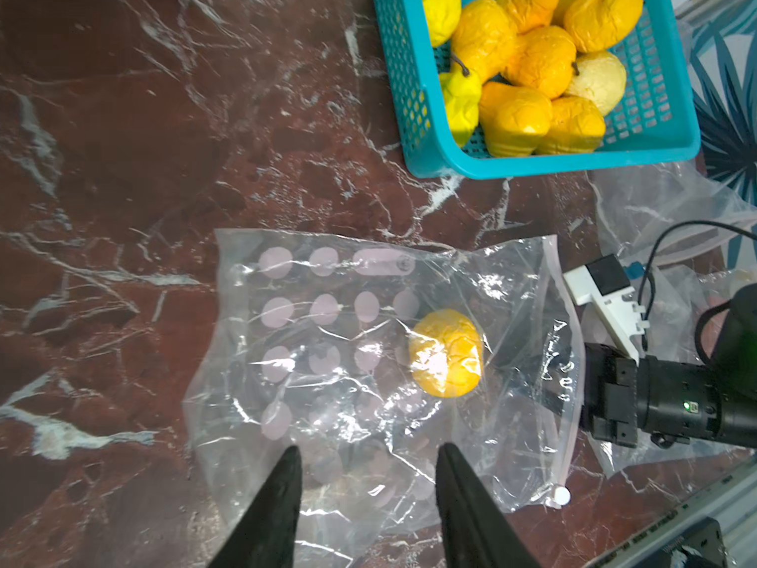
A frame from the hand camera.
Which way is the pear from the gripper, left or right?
right
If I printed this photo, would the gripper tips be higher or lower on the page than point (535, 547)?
higher
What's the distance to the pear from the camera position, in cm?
27.2 cm
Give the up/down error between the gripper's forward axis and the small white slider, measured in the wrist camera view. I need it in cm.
22.0 cm down
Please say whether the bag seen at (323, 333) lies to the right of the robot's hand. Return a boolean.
false
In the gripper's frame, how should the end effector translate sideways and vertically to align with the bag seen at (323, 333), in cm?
4.0 cm left, 9.1 cm down
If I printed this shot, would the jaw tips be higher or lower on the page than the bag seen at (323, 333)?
lower
